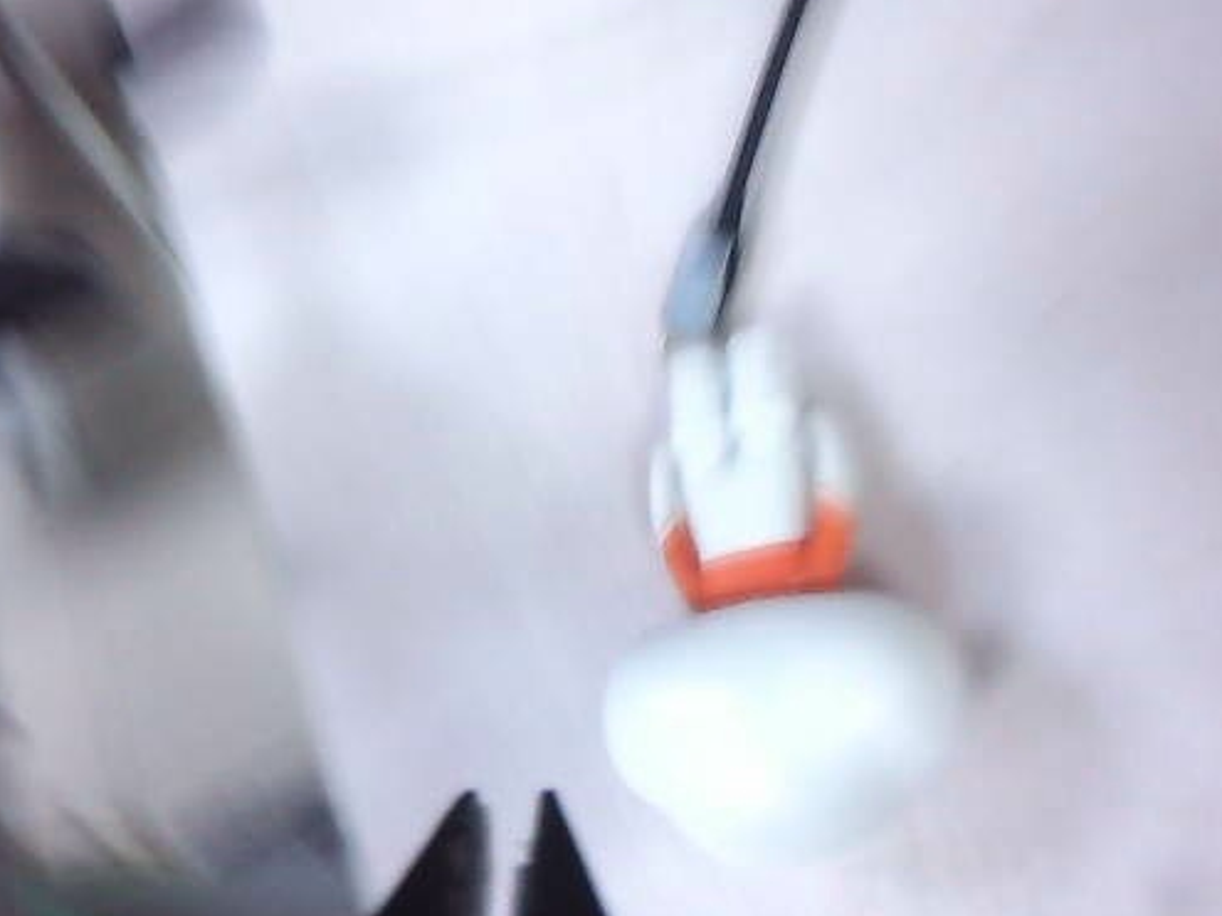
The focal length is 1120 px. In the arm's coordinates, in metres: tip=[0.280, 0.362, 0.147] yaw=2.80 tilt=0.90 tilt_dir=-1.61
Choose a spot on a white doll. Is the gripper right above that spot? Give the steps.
White doll: at (783, 717)
Going straight down, the gripper lands at: (760, 771)
Offset right in the image ≈ 0.003 m
Offset up in the image ≈ 0.009 m
Image right, in the arm's axes = (cos(yaw), sin(yaw)) = (cos(2.80), sin(2.80)) = (-0.942, 0.335)
Image up, in the arm's axes = (-sin(yaw), cos(yaw)) = (-0.335, -0.942)
Move = offset right * image right + offset up * image up = 0.003 * (-0.942, 0.335) + 0.009 * (-0.335, -0.942) = (-0.006, -0.007) m
Target = tip + move = (0.280, 0.362) + (-0.006, -0.007) = (0.274, 0.355) m
Distance to move = sqrt((-0.006)^2 + (-0.007)^2) = 0.009 m
Lined up (within 0.02 m)? 0.009 < 0.02, so yes
